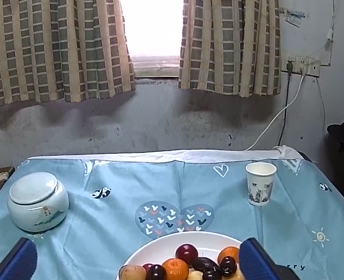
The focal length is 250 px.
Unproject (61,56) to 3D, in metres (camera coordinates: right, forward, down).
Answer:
(-0.422, 0.885, -0.339)

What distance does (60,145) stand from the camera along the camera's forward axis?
46.18 inches

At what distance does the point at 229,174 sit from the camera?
2.116 feet

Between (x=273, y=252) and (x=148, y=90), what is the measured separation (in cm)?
87.7

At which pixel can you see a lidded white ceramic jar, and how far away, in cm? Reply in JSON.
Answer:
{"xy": [38, 200], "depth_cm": 42.3}

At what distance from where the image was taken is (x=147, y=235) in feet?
1.513

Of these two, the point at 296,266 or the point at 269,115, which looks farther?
the point at 269,115

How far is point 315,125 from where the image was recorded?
4.140ft

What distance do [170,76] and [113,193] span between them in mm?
686

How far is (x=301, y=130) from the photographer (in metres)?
1.264

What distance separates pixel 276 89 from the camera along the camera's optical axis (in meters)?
1.050

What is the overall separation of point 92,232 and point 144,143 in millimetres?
792

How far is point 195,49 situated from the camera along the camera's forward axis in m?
0.966

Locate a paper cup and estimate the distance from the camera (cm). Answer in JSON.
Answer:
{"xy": [259, 183], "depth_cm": 52.4}

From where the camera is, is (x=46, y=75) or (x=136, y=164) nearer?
(x=136, y=164)

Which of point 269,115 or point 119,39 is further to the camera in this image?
point 269,115

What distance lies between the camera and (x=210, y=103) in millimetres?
1180

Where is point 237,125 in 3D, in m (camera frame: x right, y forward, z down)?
(0.330, 1.242, -0.076)

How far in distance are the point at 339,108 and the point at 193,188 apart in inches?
45.84
